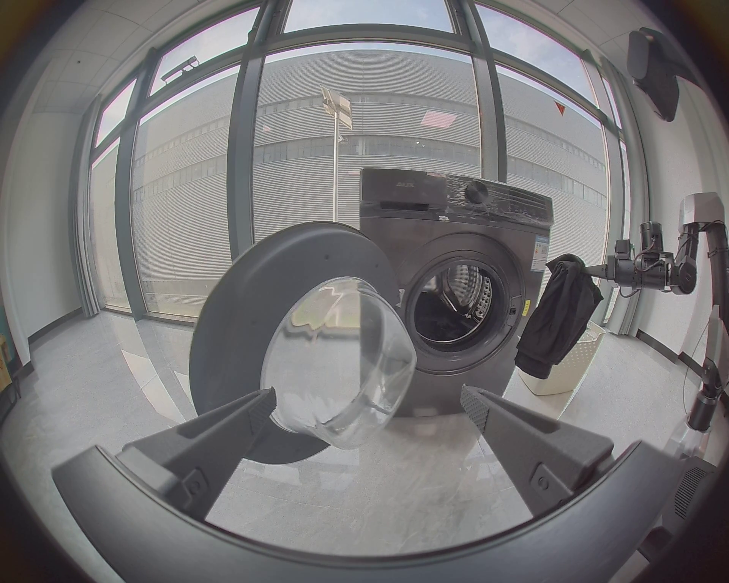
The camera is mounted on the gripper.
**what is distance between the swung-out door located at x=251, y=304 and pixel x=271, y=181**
Roughly 46.5 in in a straight line.

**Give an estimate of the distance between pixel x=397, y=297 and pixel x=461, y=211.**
Best guess: 10.8 in.

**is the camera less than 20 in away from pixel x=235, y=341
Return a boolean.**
True

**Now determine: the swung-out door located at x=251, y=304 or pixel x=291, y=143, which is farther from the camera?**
Pixel x=291, y=143 is the more distant one.

